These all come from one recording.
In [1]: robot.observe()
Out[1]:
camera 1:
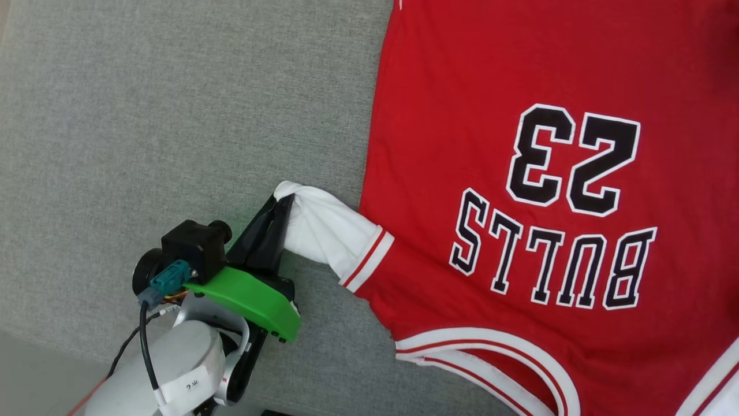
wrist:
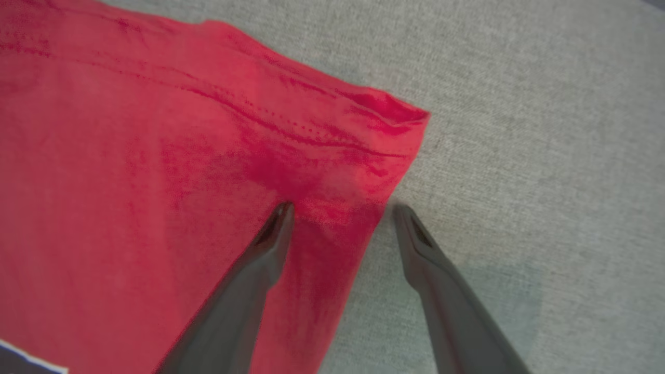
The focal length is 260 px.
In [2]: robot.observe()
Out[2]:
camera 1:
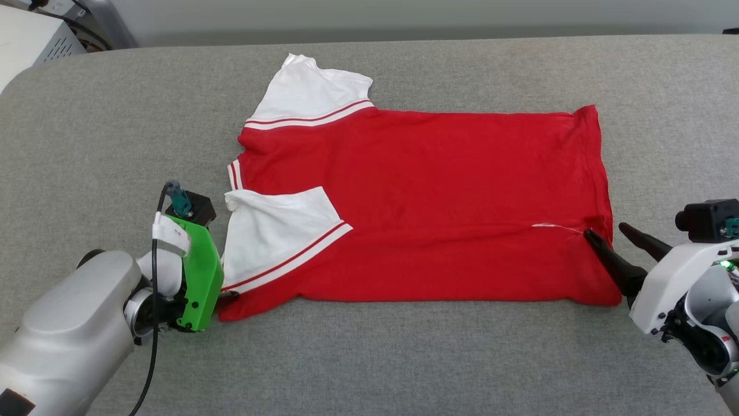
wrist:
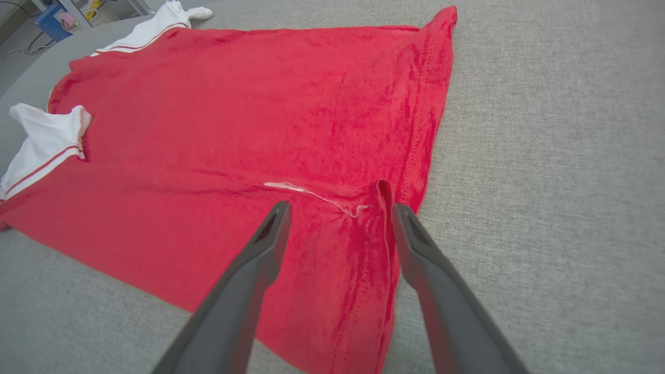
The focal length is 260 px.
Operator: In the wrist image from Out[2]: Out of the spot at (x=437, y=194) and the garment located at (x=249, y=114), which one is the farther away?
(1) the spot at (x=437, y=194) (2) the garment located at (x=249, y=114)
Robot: (2) the garment located at (x=249, y=114)
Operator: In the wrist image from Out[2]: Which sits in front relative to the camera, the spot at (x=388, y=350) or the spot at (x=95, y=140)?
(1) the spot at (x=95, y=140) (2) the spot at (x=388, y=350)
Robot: (2) the spot at (x=388, y=350)
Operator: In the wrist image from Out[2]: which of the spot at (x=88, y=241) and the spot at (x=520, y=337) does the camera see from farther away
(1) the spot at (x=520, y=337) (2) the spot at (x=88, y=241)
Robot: (2) the spot at (x=88, y=241)
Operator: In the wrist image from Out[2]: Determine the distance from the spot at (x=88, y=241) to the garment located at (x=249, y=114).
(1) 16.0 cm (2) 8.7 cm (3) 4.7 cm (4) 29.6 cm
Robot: (1) 16.0 cm
